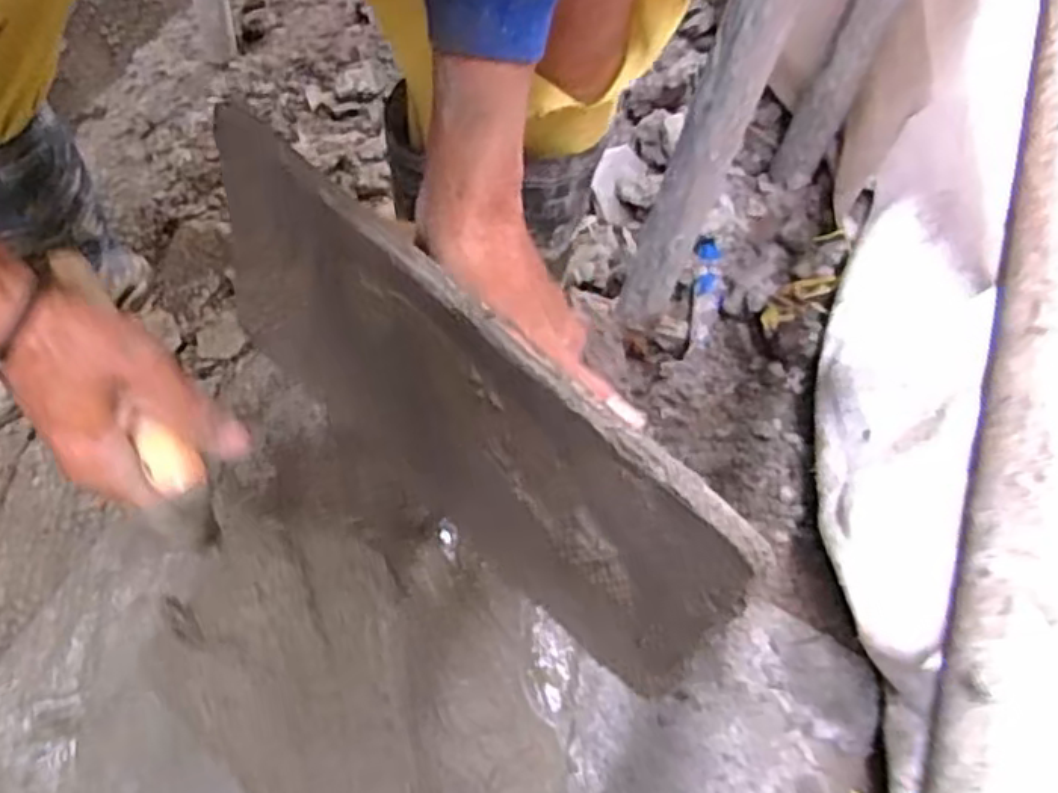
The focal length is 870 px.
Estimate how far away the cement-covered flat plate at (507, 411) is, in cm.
40.2
